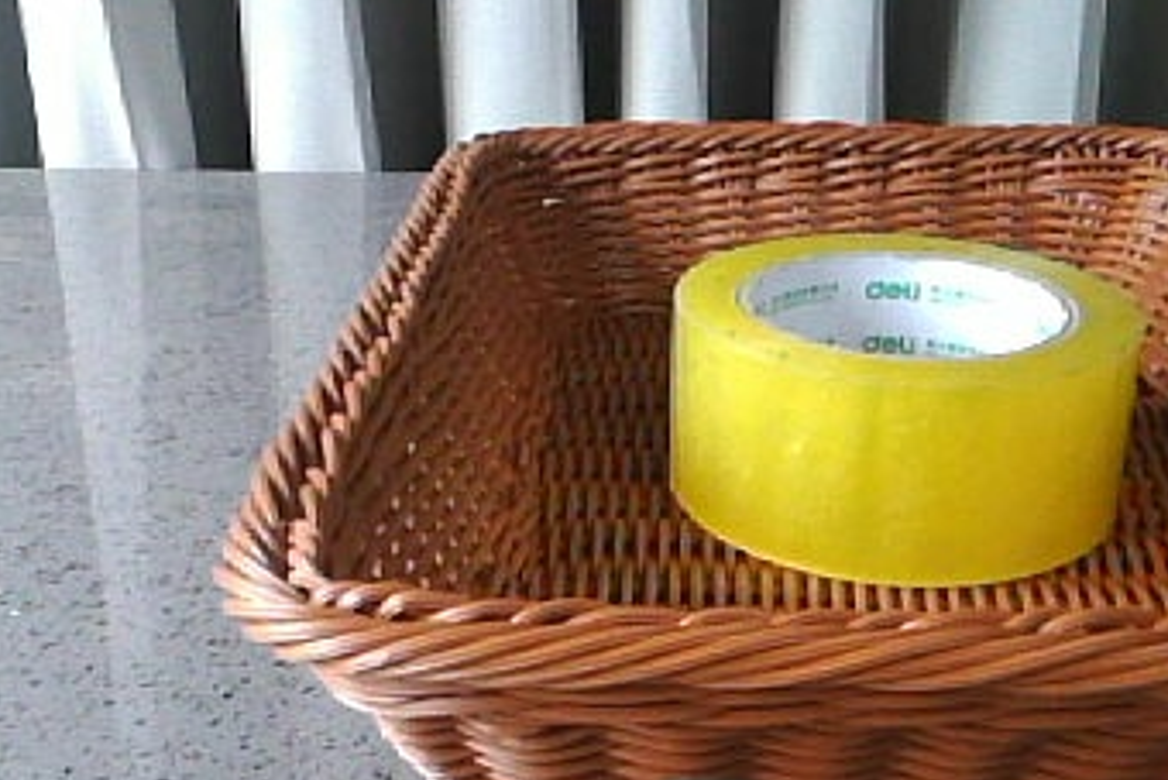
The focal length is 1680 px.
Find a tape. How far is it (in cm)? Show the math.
Location: (898, 407)
Edges: (674, 381), (1124, 437)
Size in pixels = sqrt((1124 - 674)^2 + (437 - 381)^2) = 453 px
True size: about 10.6 cm
Depth = focal length * true size / size in pixels = 1680 * 10.6 / 453 = 39.3 cm
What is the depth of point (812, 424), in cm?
37.2
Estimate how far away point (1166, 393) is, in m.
0.476
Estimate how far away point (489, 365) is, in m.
0.435
